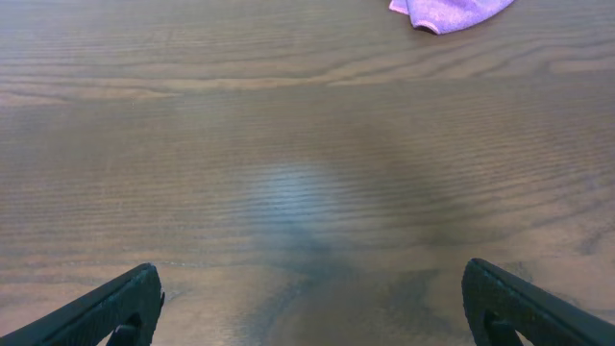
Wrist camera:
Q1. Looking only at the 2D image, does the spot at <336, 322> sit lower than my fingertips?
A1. Yep.

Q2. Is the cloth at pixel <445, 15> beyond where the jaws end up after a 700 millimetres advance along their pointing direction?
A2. Nope.

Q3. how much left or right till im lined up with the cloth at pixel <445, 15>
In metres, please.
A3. Right: 0.154 metres.

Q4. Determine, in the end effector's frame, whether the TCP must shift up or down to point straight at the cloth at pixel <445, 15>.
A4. Up.

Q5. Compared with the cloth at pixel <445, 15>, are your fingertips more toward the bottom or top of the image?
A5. Bottom.

